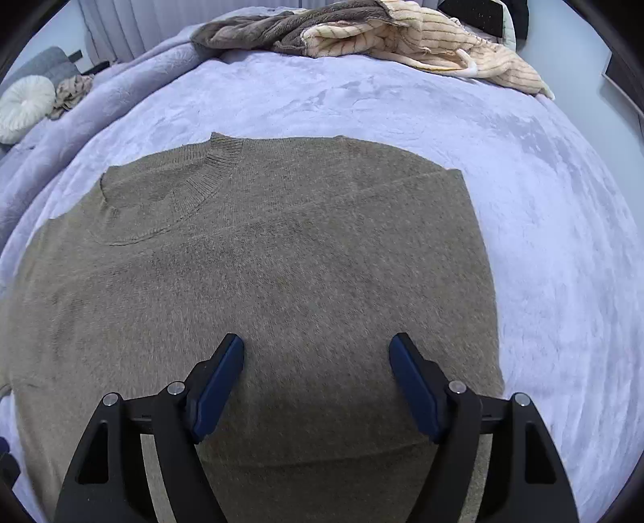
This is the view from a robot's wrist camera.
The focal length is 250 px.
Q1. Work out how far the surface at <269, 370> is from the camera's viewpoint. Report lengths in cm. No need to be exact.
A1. Approx. 11cm

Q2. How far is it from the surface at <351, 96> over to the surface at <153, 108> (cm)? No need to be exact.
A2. Approx. 26cm

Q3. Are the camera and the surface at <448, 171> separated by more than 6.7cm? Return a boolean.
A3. True

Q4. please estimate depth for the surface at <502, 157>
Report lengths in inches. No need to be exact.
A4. Approx. 7in

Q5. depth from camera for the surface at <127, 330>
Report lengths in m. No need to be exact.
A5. Approx. 0.12m

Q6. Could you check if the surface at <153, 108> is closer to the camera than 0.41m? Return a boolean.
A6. True

